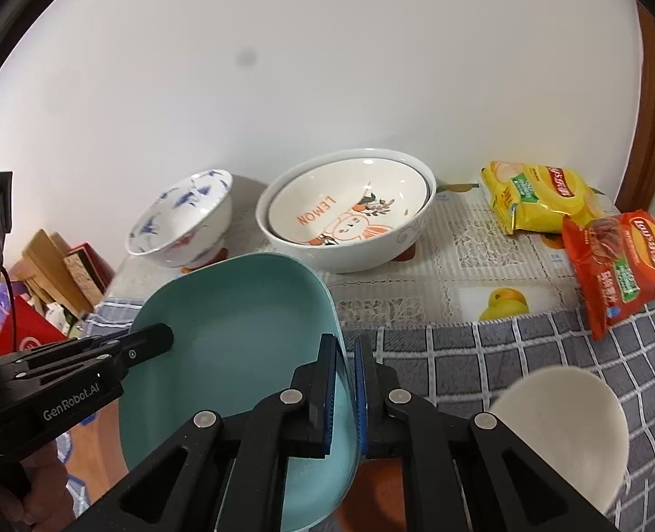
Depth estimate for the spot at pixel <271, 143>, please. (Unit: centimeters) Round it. About 37 cm.
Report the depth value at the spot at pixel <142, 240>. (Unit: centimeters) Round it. About 35 cm.
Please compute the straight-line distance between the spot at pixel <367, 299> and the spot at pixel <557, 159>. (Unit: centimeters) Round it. About 38 cm.
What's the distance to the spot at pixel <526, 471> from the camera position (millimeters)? About 39 mm.
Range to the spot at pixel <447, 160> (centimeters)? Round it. About 35 cm.
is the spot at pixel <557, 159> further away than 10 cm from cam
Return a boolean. True
